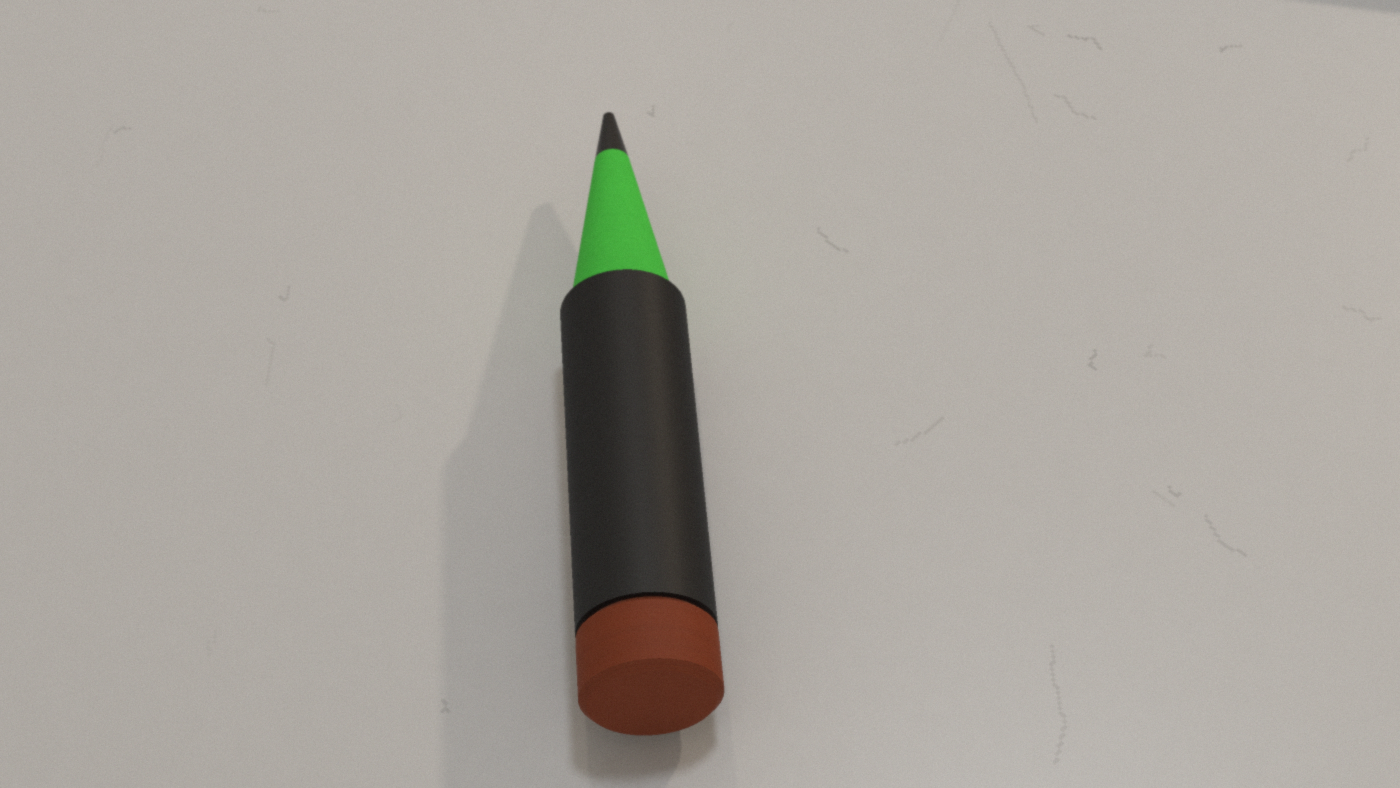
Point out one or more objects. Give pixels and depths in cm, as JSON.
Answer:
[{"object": "marker", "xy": [634, 473], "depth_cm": 23.9}]

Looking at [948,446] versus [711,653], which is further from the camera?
[948,446]

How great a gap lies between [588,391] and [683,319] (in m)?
0.020

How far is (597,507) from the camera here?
23.7 centimetres

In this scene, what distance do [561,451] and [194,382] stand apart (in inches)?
2.15

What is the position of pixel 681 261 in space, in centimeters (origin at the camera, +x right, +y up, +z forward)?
(-0.3, 2.0, 28.4)

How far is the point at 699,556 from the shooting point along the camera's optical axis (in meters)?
0.235

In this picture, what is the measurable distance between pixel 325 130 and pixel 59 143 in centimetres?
4.2

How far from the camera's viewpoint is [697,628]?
0.227 m

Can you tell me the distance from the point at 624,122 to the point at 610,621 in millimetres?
103

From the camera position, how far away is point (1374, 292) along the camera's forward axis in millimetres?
275

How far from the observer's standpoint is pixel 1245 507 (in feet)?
0.830

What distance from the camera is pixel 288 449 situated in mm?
265

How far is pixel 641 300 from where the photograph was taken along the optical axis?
0.257 m

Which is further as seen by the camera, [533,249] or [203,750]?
[533,249]

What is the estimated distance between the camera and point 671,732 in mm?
234

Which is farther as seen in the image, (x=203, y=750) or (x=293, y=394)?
(x=293, y=394)

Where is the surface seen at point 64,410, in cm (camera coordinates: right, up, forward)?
(-9.0, -0.2, 27.1)
